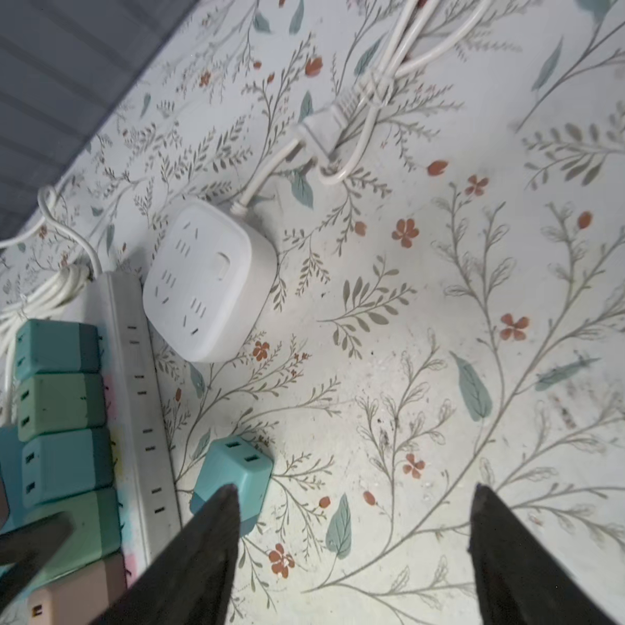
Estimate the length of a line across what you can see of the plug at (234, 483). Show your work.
True size ≈ 4.5 cm
Endpoints: (200, 471), (265, 495)
Size in the image = √((265 − 200)² + (495 − 471)²) = 69 px
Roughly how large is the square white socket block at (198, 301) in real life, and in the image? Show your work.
True size ≈ 10.0 cm
Endpoints: (175, 351), (237, 218)
Size in the image = √((237 − 175)² + (351 − 218)²) = 147 px
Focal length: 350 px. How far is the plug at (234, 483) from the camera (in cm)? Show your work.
Distance from the camera = focal length × true size / size in the image = 350 × 4.5 / 69 = 22.8 cm
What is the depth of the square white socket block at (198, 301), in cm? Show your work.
Distance from the camera = focal length × true size / size in the image = 350 × 10.0 / 147 = 23.8 cm
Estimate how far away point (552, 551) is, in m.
0.158
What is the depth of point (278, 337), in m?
0.249
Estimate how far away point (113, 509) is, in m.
0.254
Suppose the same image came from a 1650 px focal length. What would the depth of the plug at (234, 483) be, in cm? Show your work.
Distance from the camera = focal length × true size / size in the image = 1650 × 4.5 / 69 = 107.6 cm
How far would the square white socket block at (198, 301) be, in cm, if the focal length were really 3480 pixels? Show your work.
Distance from the camera = focal length × true size / size in the image = 3480 × 10.0 / 147 = 236.7 cm
